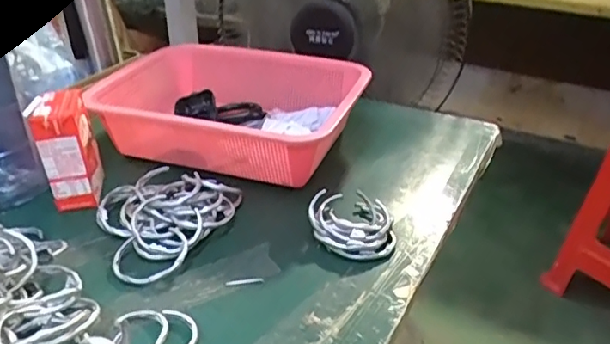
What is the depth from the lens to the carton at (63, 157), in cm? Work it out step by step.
Edges: (49, 92), (85, 208)
Physical size parallel to the image plane ≈ 12.6 cm
Apparent size = √((85 - 49)² + (208 - 92)²) = 121 px
Focal length ≈ 540 px
Distance from the camera = focal length · physical size / apparent size = 540 · 12.6 / 121 = 56.2 cm
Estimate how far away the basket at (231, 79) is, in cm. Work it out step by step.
Edges: (84, 91), (342, 132)
Physical size parallel to the image plane ≈ 31.6 cm
Apparent size = √((342 - 84)² + (132 - 91)²) = 261 px
Distance from the camera = focal length · physical size / apparent size = 540 · 31.6 / 261 = 65.4 cm
